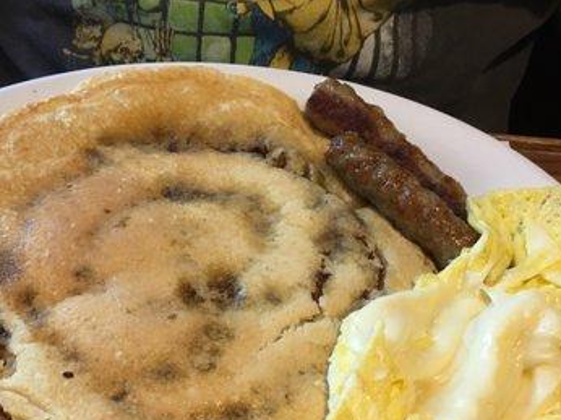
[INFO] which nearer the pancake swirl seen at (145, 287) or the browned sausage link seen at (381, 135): the pancake swirl
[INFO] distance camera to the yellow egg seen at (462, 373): 45 cm
